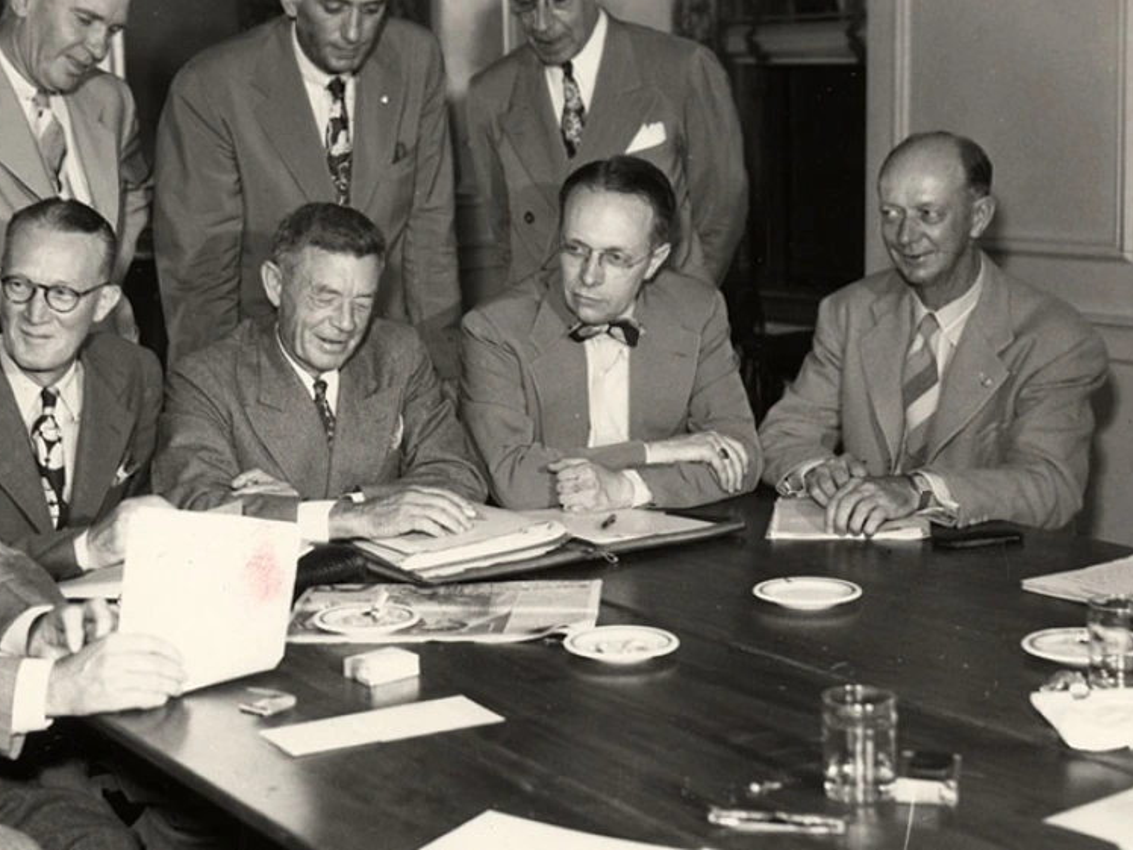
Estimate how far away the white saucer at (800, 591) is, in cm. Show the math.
Opposite edges: (751, 593), (862, 593)
True size ≈ 16.0 cm
Size in the image = 862 − 751 = 111 px
Focal length ≈ 1830 px
Distance = focal length × true size ÷ size in the image = 1830 × 16.0 ÷ 111 = 263.8 cm
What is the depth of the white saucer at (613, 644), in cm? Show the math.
Opposite edges: (561, 643), (680, 643)
True size ≈ 15.7 cm
Size in the image = 680 − 561 = 119 px
Distance = focal length × true size ÷ size in the image = 1830 × 15.7 ÷ 119 = 241.4 cm
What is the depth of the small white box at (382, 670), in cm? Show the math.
Opposite edges: (344, 675), (420, 658)
True size ≈ 10.0 cm
Size in the image = √((420 − 344)² + (675 − 658)²) = 78 px
Distance = focal length × true size ÷ size in the image = 1830 × 10.0 ÷ 78 = 234.6 cm
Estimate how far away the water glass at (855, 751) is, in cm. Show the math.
Opposite edges: (860, 683), (860, 805)
True size ≈ 12.6 cm
Size in the image = 805 − 683 = 122 px
Distance = focal length × true size ÷ size in the image = 1830 × 12.6 ÷ 122 = 189.0 cm
